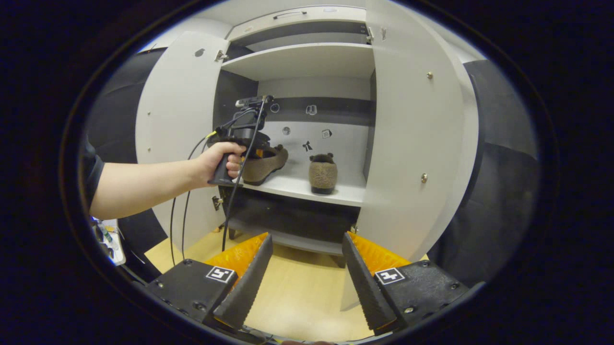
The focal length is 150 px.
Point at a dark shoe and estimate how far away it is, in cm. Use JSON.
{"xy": [323, 166], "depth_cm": 36.3}
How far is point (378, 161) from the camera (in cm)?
26.5
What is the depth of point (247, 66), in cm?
36.4
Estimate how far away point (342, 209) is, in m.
0.618
